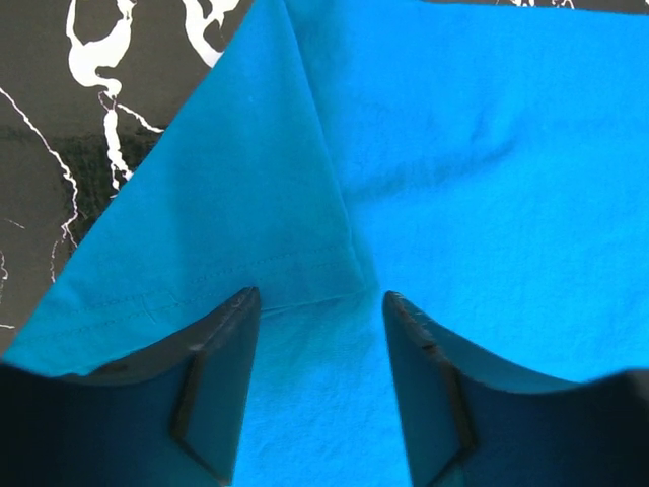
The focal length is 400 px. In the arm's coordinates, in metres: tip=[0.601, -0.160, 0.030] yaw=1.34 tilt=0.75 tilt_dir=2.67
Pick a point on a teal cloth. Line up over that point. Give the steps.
Teal cloth: at (479, 137)
Where the gripper would land: (316, 292)
Gap right in the picture: about 0.066 m
Gap up in the picture: about 0.063 m
Picture right, in the arm's axes = (cos(yaw), sin(yaw)) = (cos(1.34), sin(1.34)) = (0.229, 0.973)
Picture up, in the arm's axes = (-sin(yaw), cos(yaw)) = (-0.973, 0.229)
Move = gap right * picture right + gap up * picture up = 0.066 * (0.229, 0.973) + 0.063 * (-0.973, 0.229) = (-0.046, 0.079) m
Goal = tip + move = (0.601, -0.160) + (-0.046, 0.079) = (0.555, -0.081) m
Length of the move = sqrt((-0.046)^2 + 0.079^2) = 0.091 m
Lined up already (within 0.02 m)? 0.091 >= 0.02, so no
